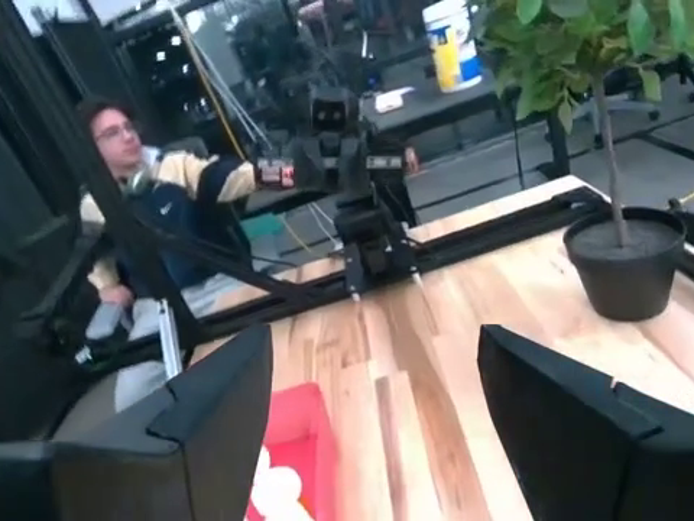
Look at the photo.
[request] camera to the person near x=158, y=165 distance pls
[m] Use a full sentence.
[reply] The camera sees the person near x=158, y=165 at a depth of 1.68 m.
[request] Is the point at x=352, y=408 less than 0.95 m out from the lens? (Y/N)
[reply] Y
[request] I'd like to know the distance between the point at x=450, y=203 and the person near x=158, y=165. [m] Use a full sentence.
[reply] The straight-line distance between the point at x=450, y=203 and the person near x=158, y=165 is 1.93 m.
[request] How far from the camera would you say the point at x=511, y=129 is? [m] Use a full sentence.
[reply] Seen from the camera, the point at x=511, y=129 lies at a depth of 3.55 m.
[request] In the actual world, the point at x=541, y=222 is how far from the point at x=207, y=157? [m] Use a full sentence.
[reply] In the real scene, the point at x=541, y=222 and the point at x=207, y=157 are separated by 1.21 m, point to point.
[request] Estimate depth: the point at x=207, y=157. [m] Use a full sentence.
[reply] The point at x=207, y=157 appears at a camera distance of 1.63 m.
[request] Does the point at x=55, y=319 sit beyond the 0.4 m mark from the camera? (Y/N)
[reply] Y
[request] Estimate the distance between the camera and the point at x=450, y=203. [m] Use a full sentence.
[reply] The estimated depth of the point at x=450, y=203 from the camera is 3.05 m.
